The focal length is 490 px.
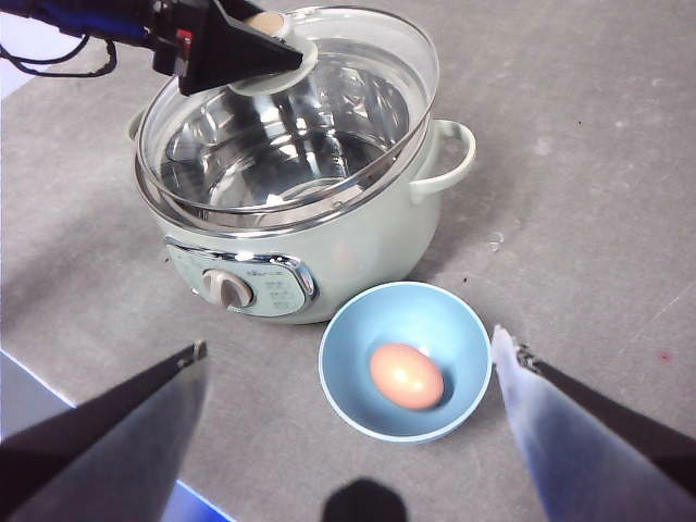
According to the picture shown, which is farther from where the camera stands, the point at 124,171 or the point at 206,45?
the point at 124,171

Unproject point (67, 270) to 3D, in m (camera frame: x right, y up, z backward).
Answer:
(-0.302, -0.011, -0.515)

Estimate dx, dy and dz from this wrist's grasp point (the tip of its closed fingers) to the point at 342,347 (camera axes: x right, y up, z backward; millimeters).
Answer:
(-11, -41, -237)

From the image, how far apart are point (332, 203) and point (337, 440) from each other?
17.8 centimetres

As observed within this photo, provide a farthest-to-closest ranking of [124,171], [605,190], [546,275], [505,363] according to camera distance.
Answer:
[124,171] → [605,190] → [546,275] → [505,363]

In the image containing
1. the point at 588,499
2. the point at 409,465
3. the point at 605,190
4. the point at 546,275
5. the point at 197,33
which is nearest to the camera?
the point at 588,499

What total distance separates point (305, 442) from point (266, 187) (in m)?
0.245

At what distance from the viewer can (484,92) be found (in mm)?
585

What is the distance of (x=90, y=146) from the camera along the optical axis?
25.36 inches

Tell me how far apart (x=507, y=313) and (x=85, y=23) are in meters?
0.357

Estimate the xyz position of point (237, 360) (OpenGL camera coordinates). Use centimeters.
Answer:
(-10.2, -8.7, -42.1)

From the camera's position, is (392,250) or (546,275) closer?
(392,250)

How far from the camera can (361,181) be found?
0.328 metres

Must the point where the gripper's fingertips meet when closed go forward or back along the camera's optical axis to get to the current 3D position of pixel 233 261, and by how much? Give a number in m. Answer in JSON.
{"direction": "forward", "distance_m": 0.203}

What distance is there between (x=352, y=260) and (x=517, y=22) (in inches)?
19.50

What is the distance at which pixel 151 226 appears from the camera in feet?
1.760

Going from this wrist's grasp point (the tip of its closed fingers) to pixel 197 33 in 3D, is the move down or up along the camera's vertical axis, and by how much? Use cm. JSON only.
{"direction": "up", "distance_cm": 15.6}

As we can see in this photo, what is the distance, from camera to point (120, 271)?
1.652 feet

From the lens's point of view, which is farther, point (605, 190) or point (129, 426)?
point (605, 190)

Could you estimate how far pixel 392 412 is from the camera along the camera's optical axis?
1.189ft

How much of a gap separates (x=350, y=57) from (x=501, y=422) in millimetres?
393

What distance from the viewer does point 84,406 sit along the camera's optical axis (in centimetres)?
7.3

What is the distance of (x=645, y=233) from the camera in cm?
43.5

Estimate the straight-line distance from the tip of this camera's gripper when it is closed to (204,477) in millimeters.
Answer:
58

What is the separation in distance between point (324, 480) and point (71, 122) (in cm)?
61.1

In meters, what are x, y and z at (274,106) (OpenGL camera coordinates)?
(-0.077, 0.145, -0.463)

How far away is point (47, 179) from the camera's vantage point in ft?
2.016
